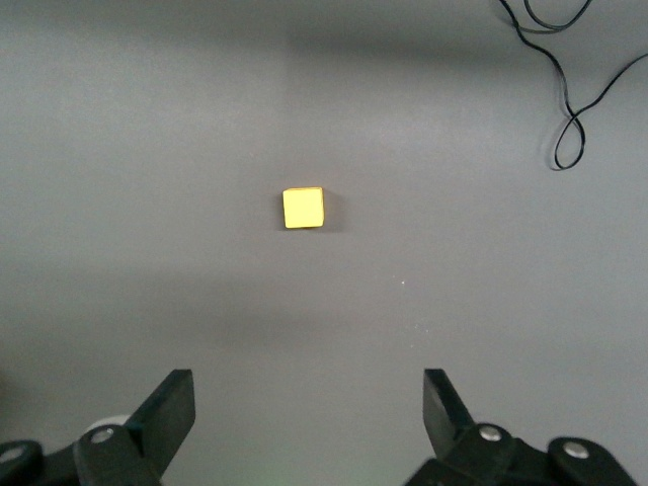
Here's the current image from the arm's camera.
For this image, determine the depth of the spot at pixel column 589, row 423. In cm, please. 61.5 cm
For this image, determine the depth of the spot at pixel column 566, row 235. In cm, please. 56.7 cm
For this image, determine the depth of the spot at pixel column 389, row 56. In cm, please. 53.3 cm
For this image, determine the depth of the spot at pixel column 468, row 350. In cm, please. 59.9 cm
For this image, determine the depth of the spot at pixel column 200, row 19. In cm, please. 53.0 cm
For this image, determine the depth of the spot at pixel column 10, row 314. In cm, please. 60.7 cm
